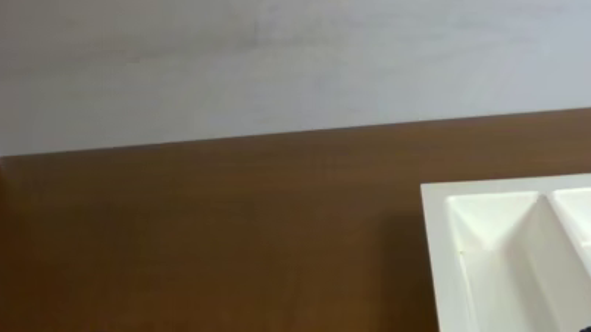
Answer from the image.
Can you tell how far the spot at x=19, y=203 is from the camera? Roughly is fine.
Answer: Approx. 23 inches.
Farther one, the spot at x=344, y=0 or the spot at x=53, y=65?
Answer: The spot at x=53, y=65.
What distance is the spot at x=334, y=225 from the camera at? Roughly is fine.
Answer: Approx. 17 inches.
Guess how far the spot at x=394, y=153 is from the lens. Roughly is fine.
Answer: Approx. 21 inches.
distance from camera to the spot at x=419, y=31? Roughly is fine.
Answer: Approx. 22 inches.
